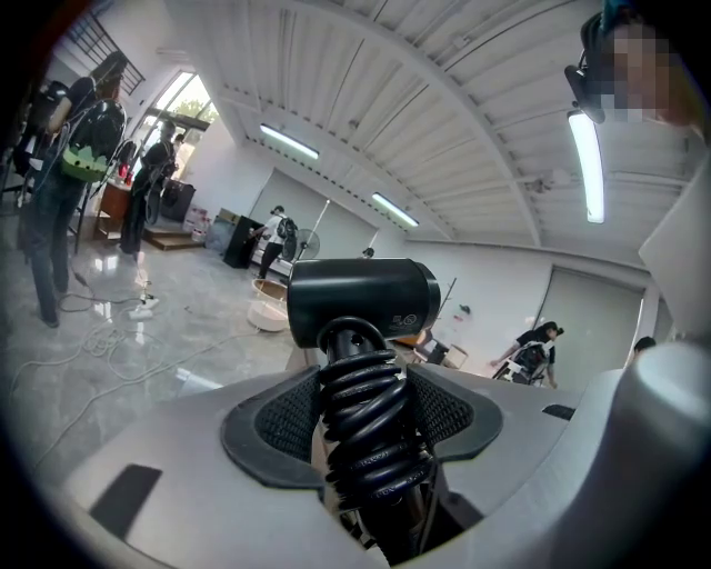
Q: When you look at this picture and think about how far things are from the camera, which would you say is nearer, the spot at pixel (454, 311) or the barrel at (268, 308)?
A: The barrel at (268, 308)
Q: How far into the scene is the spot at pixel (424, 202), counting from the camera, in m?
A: 3.22 m
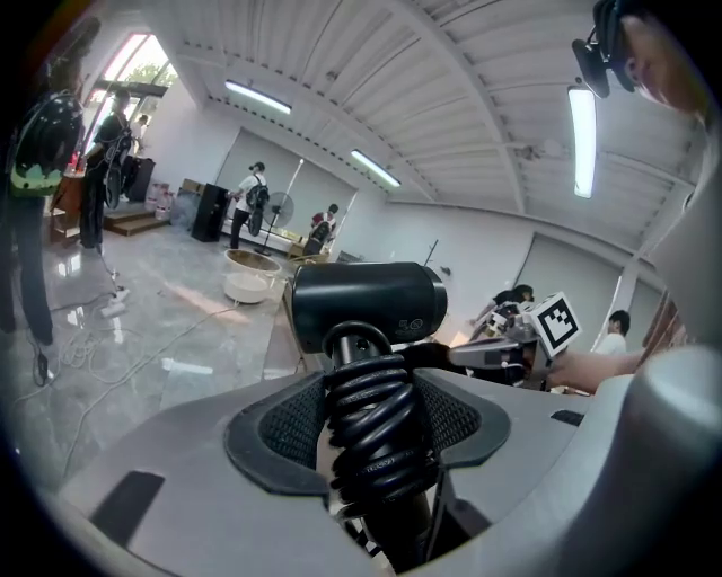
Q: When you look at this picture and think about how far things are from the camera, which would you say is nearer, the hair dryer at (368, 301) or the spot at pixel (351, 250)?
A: The hair dryer at (368, 301)
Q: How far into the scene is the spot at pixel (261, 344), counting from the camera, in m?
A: 1.27 m
